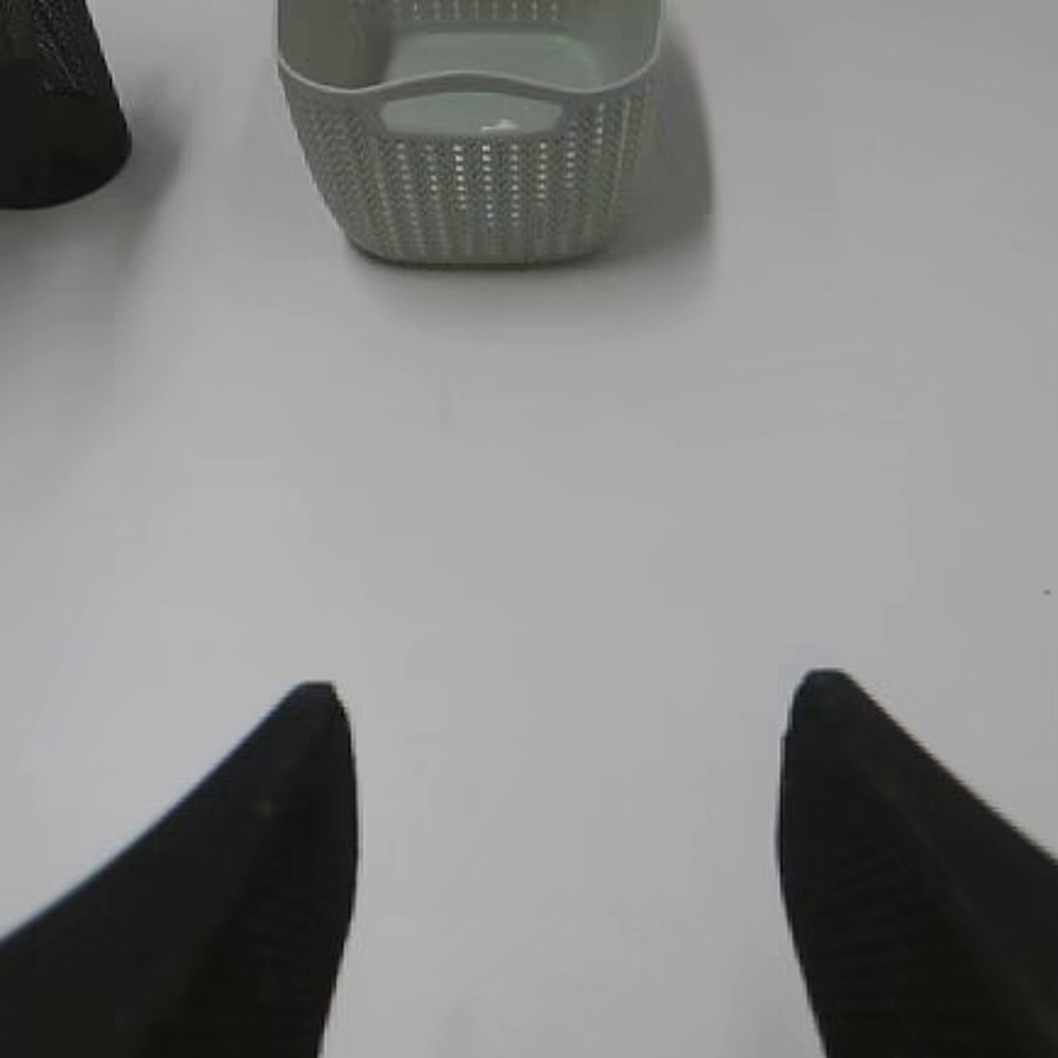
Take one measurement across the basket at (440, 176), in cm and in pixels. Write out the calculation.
Physical size ~ 13.0 cm
Edges: (296, 123), (649, 123)
Apparent size = 649 - 296 = 353 px
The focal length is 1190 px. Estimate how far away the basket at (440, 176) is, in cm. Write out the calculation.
Distance = focal length * physical size / apparent size = 1190 * 13.0 / 353 = 43.8 cm
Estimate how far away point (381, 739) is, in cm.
35.8
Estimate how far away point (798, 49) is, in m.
0.584
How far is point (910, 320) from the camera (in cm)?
47.1
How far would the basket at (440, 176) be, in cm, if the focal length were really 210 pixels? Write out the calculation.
Distance = focal length * physical size / apparent size = 210 * 13.0 / 353 = 7.7 cm
